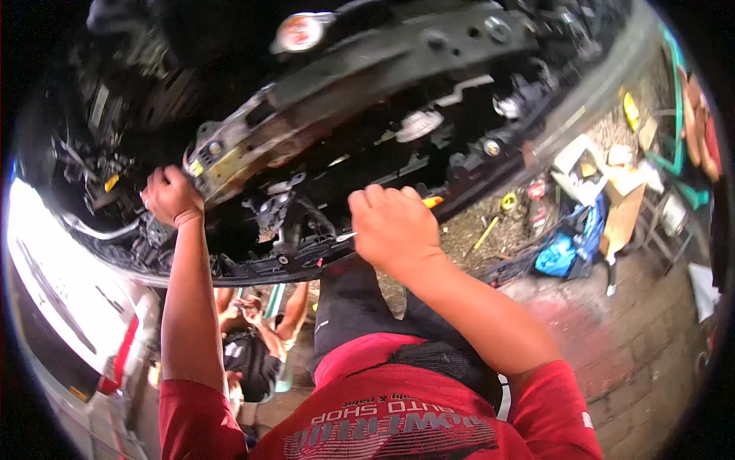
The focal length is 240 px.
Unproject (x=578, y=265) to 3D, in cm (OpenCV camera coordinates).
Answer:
(138.4, 21.7, 109.0)

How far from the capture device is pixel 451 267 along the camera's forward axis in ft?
0.96

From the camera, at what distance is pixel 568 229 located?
1.08 metres

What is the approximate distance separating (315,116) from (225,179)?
6.97 inches

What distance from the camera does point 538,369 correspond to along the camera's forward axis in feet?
0.70

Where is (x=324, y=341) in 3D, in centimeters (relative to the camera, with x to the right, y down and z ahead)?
(-11.1, 26.3, 52.4)

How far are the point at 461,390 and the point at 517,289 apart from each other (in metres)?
1.50

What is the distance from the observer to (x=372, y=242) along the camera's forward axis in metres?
0.29

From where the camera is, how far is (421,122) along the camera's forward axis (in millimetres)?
259

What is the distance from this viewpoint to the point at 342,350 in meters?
0.47

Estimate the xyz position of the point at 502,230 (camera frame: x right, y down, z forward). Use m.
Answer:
(0.788, -0.014, 1.245)

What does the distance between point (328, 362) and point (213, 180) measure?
0.44 m

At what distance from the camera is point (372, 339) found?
463 mm

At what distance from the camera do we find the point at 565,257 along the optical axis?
109.8 cm

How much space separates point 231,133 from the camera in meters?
0.24
